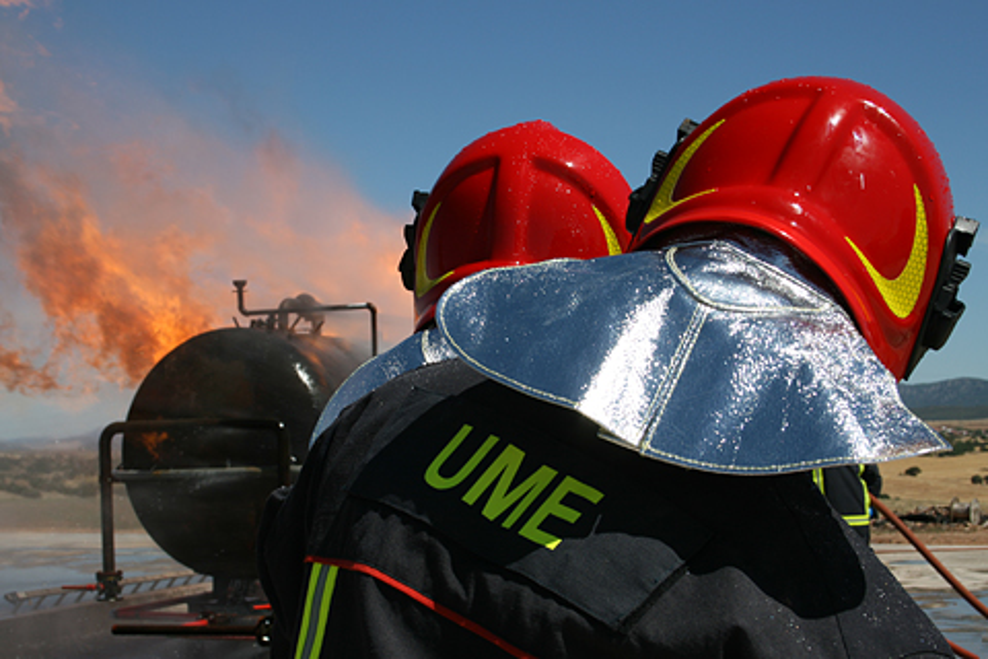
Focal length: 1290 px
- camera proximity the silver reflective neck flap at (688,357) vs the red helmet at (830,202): the silver reflective neck flap
